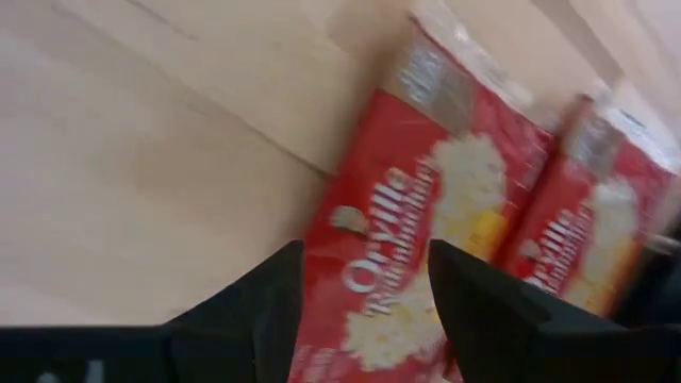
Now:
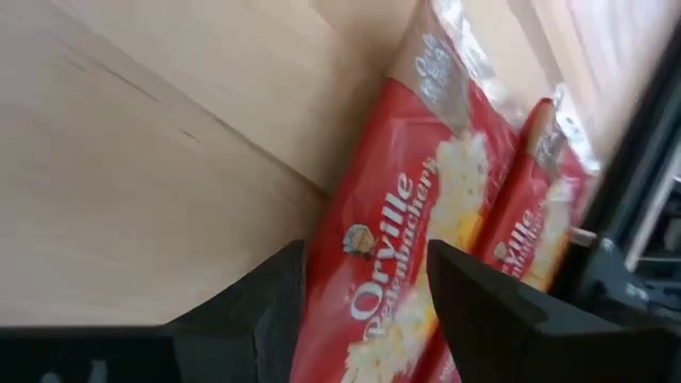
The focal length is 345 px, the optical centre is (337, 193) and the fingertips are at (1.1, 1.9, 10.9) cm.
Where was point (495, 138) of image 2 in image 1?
[513, 139]
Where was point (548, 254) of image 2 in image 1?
[605, 259]
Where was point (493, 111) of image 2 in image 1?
[510, 112]
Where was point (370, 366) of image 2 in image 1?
[374, 338]
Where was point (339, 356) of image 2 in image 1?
[339, 321]
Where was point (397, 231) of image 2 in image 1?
[394, 218]
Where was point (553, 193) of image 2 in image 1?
[605, 192]
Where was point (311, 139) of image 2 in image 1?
[327, 138]
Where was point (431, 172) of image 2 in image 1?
[430, 169]
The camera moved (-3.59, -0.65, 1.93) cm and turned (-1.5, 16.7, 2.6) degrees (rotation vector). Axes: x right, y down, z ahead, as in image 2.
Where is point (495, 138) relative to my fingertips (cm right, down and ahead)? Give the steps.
In image 1: (513, 139)
Lens distortion: small
With the camera's turn undone = (513, 139) rotated by (1.5, -16.7, -2.6) degrees = (398, 130)
Parallax in x = 398 - 495 = -97 px
Pixels from centre = 398 - 337 = 61 px
Depth = (focal length * move right - pixels from centre * move ahead) / parallax = (345 * (-3.59) - 61 * 1.93) / (-97) = (-1238.55 - 117.73) / (-97) = -1356.28 / (-97) = 14.0 cm
Right of the camera = (x - centre x) * depth / focal length = (495 - 337) * 14.0 / 345 = 6.4 cm
Down from the camera = (y - centre y) * depth / focal length = (138 - 193) * 14.0 / 345 = -2.2 cm
From the fingertips = (right, down, depth) - fingertips = (6.4, -2.2, 14.0) - (1.1, 1.9, 10.9) = (5.3, -4.1, 3.1) cm
Would closing now pinch that exact spot? no
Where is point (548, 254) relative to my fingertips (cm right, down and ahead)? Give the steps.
In image 1: (605, 259)
Lens distortion: small
With the camera's turn undone = (605, 259) rotated by (1.5, -16.7, -2.6) degrees = (472, 232)
Parallax in x = 472 - 548 = -76 px
Pixels from centre = 472 - 337 = 135 px
Depth = (focal length * move right - pixels from centre * move ahead) / parallax = (345 * (-3.59) - 135 * 1.93) / (-76) = (-1238.55 - 260.55) / (-76) = -1499.1 / (-76) = 19.7 cm
Right of the camera ≈ 12.2 cm
Down from the camera ≈ 3.5 cm
From the fingertips = (right, down, depth) - fingertips = (12.2, 3.5, 19.7) - (1.1, 1.9, 10.9) = (11.1, 1.6, 8.8) cm
Would closing now pinch that exact spot? no
